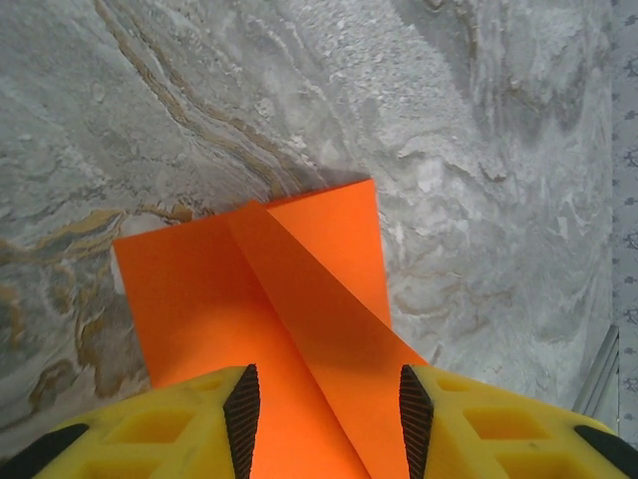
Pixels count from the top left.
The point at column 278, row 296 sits eleven centimetres from the camera.
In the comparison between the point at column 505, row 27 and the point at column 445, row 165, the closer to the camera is the point at column 445, row 165.
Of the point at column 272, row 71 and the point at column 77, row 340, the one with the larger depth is the point at column 272, row 71.
